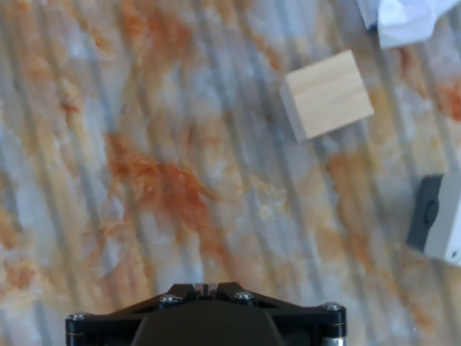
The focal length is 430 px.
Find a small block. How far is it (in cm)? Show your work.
Location: (326, 99)
Opposite edges: (312, 65), (336, 127)
Apparent span = √((336 − 312)² + (127 − 65)²) = 66 px
Actual span ≈ 5.9 cm
Distance from the camera = focal length × actual span ÷ apparent span = 430 × 5.9 ÷ 66 = 38.4 cm
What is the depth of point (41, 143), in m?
0.452
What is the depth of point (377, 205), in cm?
43.4
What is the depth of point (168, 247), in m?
0.444
